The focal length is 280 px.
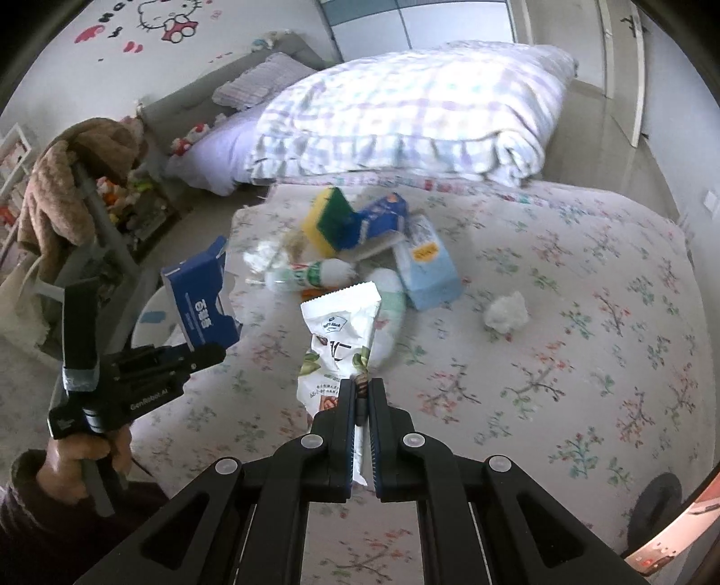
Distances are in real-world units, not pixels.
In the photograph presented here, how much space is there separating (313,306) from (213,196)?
5.844 ft

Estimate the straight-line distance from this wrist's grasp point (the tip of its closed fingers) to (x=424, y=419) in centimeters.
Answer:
11.9

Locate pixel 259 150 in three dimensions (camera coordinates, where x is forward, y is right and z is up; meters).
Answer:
(0.510, -0.229, 0.372)

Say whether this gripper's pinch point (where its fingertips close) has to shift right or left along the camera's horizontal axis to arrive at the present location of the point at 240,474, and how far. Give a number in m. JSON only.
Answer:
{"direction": "left", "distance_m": 0.033}

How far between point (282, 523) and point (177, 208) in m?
2.04

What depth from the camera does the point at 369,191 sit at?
0.42 metres

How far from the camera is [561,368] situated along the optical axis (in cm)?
20.6

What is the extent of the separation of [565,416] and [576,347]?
70 millimetres

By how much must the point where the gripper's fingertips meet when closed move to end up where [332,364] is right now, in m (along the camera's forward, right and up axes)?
(0.014, -0.017, 0.012)

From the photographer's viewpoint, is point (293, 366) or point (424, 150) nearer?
point (293, 366)

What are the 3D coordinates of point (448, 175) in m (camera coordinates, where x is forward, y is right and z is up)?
(0.359, 0.129, 0.210)

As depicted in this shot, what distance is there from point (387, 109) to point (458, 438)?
0.44m

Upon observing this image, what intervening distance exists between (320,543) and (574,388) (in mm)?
266

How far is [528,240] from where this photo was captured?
0.29 m

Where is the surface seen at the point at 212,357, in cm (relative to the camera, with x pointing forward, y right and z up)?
(22.5, -13.7, -3.7)

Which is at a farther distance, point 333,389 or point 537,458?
point 537,458

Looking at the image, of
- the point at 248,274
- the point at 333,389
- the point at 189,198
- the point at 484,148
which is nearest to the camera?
the point at 333,389

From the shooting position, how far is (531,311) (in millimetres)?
245

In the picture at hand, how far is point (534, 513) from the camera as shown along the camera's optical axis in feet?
0.14

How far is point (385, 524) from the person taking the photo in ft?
0.59

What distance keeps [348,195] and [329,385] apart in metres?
0.38

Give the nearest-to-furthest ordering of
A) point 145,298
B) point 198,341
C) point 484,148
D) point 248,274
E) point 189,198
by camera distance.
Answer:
point 198,341
point 484,148
point 248,274
point 145,298
point 189,198

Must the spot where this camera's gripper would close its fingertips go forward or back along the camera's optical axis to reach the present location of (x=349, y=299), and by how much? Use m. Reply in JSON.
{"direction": "forward", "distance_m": 0.022}

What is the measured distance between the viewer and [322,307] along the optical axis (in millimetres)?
156

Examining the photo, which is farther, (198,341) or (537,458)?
(198,341)

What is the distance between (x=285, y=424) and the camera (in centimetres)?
25.4

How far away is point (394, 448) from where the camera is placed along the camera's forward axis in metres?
0.07
